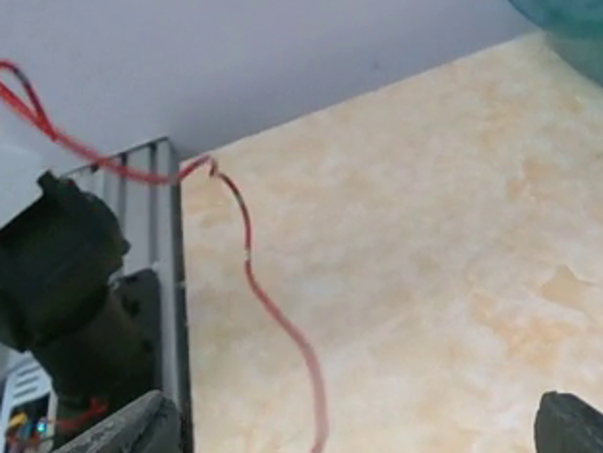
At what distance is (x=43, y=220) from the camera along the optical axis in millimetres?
483

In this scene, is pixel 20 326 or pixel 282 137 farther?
pixel 282 137

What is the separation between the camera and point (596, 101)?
0.638 metres

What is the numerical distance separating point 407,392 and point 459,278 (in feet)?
0.312

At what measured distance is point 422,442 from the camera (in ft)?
1.455

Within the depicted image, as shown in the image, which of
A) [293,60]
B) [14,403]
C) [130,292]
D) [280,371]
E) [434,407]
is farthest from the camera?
[293,60]

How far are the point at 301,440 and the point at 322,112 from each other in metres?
0.371

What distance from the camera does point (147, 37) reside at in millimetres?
772

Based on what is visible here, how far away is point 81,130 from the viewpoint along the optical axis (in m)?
0.815

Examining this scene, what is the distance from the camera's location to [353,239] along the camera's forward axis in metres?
0.606

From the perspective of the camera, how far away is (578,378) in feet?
1.440

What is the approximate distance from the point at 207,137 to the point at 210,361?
0.328m

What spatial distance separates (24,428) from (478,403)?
0.993ft

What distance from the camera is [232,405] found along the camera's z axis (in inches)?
20.35

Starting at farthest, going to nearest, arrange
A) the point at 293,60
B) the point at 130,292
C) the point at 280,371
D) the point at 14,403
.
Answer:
the point at 293,60 → the point at 130,292 → the point at 14,403 → the point at 280,371

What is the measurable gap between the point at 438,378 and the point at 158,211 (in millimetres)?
337

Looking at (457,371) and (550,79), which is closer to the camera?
(457,371)

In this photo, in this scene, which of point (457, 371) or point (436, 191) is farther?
point (436, 191)

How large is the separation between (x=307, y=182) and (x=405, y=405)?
26.5cm

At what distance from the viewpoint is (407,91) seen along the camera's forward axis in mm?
747

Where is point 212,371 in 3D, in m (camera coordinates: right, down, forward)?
(-0.057, 0.095, 0.548)

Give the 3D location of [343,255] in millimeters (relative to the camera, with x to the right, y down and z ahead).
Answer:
(31, 21, 596)

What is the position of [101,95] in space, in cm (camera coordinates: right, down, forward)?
(-18.1, -11.8, 79.7)
